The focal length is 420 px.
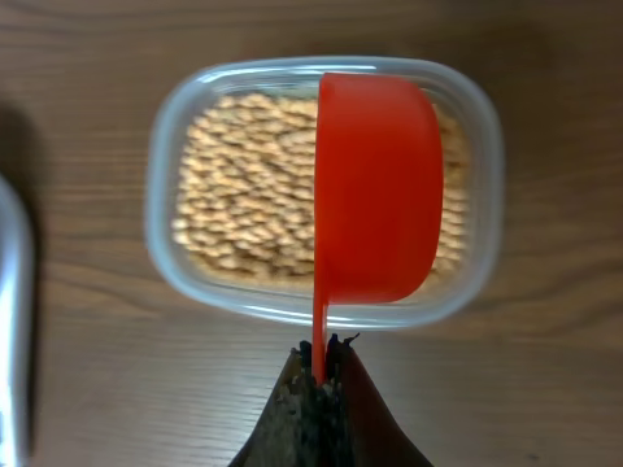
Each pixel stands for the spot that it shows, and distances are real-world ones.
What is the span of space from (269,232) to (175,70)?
0.153 meters

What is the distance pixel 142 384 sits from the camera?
0.285 metres

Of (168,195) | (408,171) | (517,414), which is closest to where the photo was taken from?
(408,171)

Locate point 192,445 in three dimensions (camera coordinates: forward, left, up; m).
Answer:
(0.276, 0.078, -0.140)

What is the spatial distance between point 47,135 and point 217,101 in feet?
0.585

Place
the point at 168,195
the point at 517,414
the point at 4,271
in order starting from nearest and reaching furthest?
the point at 168,195, the point at 517,414, the point at 4,271

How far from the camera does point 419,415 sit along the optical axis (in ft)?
0.808

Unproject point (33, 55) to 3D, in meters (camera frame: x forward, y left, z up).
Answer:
(0.312, 0.209, 0.134)

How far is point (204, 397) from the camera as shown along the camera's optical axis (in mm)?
275

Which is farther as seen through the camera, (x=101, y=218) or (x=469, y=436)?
(x=101, y=218)

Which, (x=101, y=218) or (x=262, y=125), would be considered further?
(x=101, y=218)

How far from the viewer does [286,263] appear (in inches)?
8.32

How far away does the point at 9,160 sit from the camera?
31.3cm

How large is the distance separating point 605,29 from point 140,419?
0.373 metres

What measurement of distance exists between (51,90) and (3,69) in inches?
1.91

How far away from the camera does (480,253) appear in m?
0.174

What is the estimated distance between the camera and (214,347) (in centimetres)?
27.4

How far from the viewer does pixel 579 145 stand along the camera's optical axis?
0.767ft

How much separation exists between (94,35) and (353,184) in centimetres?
30.0

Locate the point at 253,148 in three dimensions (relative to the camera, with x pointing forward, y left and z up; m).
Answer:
(0.210, 0.029, 0.042)

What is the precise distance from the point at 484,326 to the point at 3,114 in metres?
0.371

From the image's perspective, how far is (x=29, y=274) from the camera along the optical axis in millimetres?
293

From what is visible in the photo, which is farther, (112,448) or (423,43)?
(112,448)
